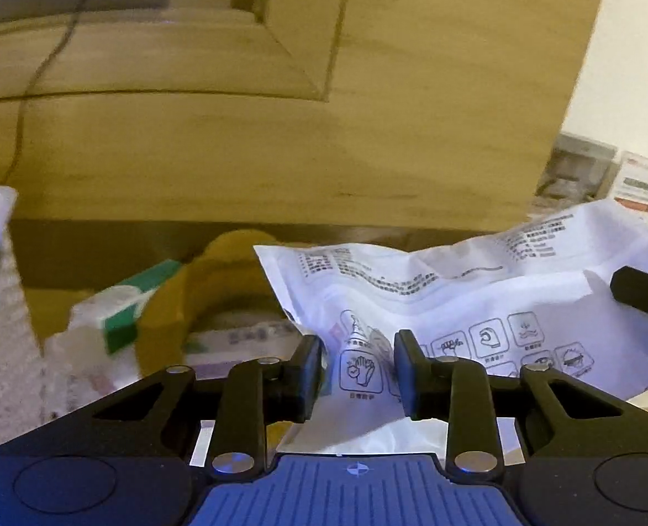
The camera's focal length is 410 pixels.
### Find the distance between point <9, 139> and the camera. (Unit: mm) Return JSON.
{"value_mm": 257}

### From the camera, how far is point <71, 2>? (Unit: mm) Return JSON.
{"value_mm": 215}

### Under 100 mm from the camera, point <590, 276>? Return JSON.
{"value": false}

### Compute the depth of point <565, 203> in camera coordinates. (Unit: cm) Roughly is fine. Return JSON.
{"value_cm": 44}

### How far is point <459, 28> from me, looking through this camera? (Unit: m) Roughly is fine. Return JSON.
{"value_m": 0.27}

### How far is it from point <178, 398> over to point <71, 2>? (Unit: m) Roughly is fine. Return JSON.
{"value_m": 0.30}

